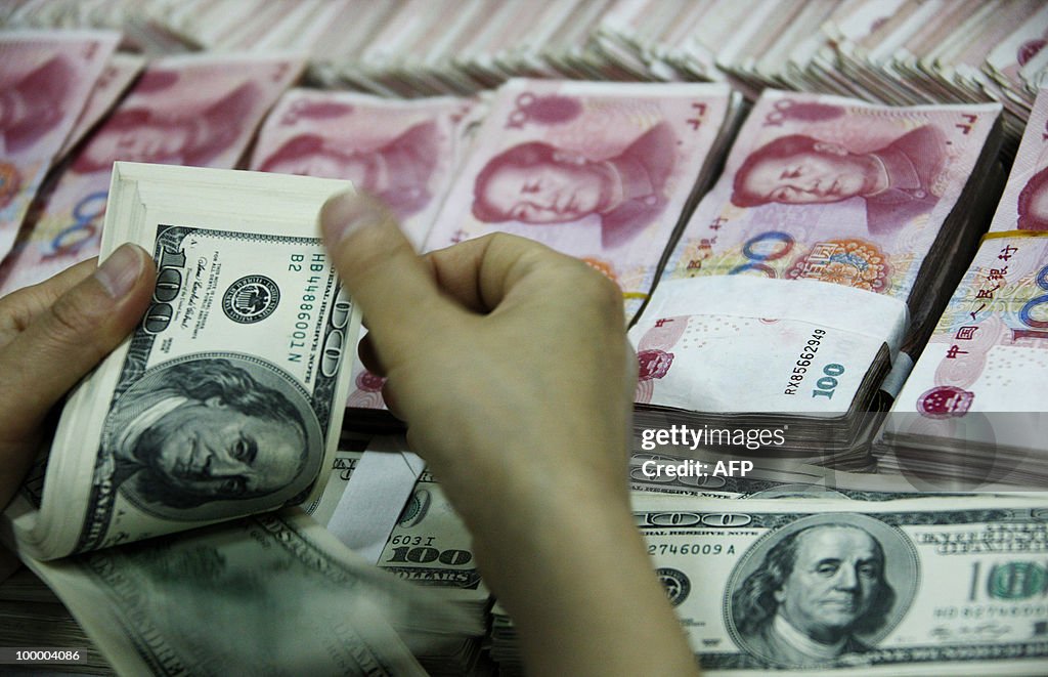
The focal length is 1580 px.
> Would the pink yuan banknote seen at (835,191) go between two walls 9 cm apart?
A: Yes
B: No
A: Yes
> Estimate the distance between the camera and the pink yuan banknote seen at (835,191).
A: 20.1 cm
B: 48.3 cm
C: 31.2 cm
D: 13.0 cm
B: 48.3 cm
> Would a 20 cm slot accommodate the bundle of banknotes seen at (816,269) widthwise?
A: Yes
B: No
A: Yes
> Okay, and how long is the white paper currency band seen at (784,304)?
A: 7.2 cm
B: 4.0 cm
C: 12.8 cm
A: 7.2 cm
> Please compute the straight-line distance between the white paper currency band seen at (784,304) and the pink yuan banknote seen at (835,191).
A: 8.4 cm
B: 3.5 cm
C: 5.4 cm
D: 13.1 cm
C: 5.4 cm
